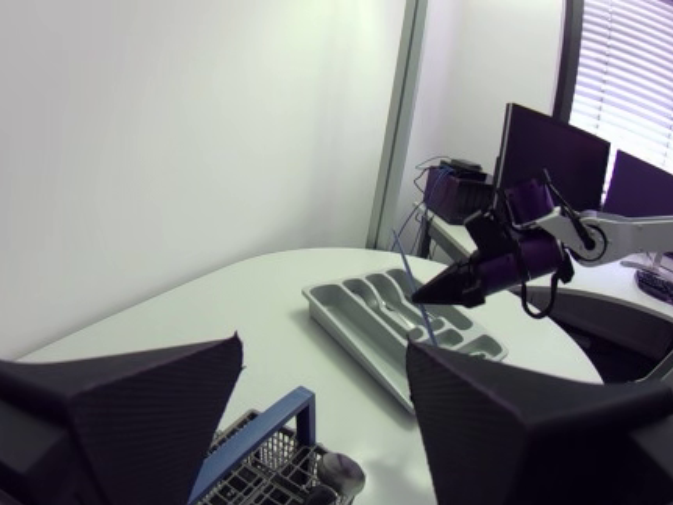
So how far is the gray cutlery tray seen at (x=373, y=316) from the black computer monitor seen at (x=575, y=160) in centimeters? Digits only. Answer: 120.9
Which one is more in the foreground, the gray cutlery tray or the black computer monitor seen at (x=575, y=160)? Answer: gray cutlery tray
